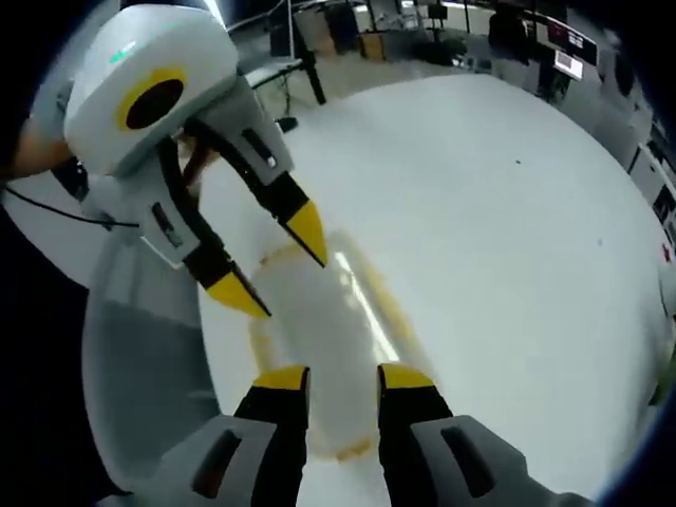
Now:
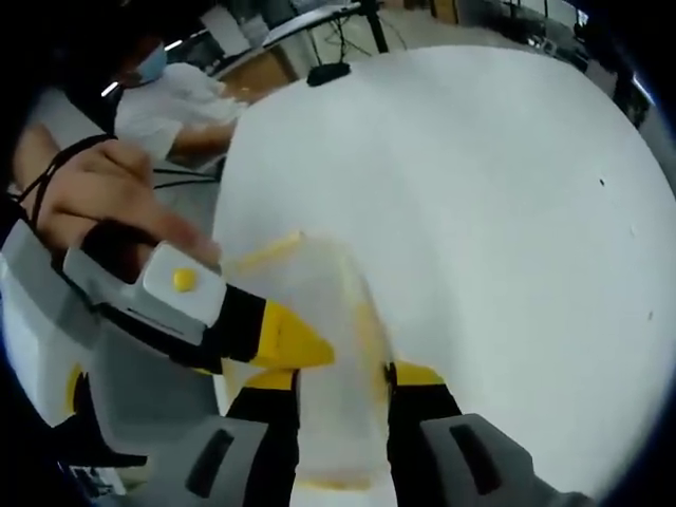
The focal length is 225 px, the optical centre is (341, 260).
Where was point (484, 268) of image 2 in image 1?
[431, 248]
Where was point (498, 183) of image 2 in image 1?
[428, 188]
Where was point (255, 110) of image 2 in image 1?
[217, 167]
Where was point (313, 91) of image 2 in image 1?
hidden
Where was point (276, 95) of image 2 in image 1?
hidden
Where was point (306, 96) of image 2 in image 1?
hidden
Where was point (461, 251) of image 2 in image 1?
[409, 241]
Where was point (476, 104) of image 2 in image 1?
[404, 133]
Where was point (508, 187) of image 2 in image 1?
[437, 189]
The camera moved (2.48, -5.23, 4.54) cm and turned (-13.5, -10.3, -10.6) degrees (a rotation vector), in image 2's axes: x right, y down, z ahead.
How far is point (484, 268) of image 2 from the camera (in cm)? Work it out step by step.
In image 1: (431, 248)
Lens distortion: too large to triangulate
Depth ≈ 17.2 cm
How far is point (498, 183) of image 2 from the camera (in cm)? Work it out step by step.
In image 1: (428, 188)
Lens distortion: too large to triangulate
Depth ≈ 19.1 cm
